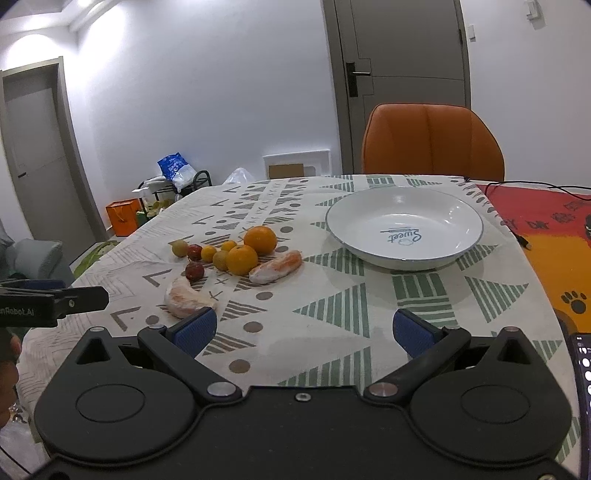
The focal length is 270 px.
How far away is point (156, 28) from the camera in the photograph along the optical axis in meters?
1.390

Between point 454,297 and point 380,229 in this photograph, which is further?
point 380,229

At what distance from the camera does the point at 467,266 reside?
284 mm

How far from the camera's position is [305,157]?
1.753 meters

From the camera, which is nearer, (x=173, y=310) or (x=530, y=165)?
(x=173, y=310)

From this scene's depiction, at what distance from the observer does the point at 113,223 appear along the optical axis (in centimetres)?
223.3

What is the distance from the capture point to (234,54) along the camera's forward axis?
4.856ft

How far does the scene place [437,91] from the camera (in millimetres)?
1371

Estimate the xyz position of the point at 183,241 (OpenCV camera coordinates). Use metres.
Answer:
(-0.182, -0.004, 0.390)

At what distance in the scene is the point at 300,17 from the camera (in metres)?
1.288

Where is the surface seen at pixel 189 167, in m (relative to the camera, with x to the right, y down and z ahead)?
(-0.859, -0.583, 1.901)

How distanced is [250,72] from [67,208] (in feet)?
6.859

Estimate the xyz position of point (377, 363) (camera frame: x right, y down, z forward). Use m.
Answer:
(0.059, 0.095, 0.200)

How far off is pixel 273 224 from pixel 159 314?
21.6cm

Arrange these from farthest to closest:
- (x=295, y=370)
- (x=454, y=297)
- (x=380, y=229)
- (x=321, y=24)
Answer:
1. (x=321, y=24)
2. (x=380, y=229)
3. (x=454, y=297)
4. (x=295, y=370)

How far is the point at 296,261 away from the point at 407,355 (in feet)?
0.548

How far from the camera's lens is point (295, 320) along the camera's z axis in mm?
255

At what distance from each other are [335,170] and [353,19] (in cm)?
103.3

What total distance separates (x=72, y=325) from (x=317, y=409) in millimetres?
376

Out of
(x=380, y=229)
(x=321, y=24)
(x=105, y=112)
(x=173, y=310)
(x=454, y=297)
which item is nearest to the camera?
(x=454, y=297)

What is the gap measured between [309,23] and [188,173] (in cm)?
134.6

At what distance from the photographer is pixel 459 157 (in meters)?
0.741

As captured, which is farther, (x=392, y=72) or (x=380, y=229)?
(x=392, y=72)
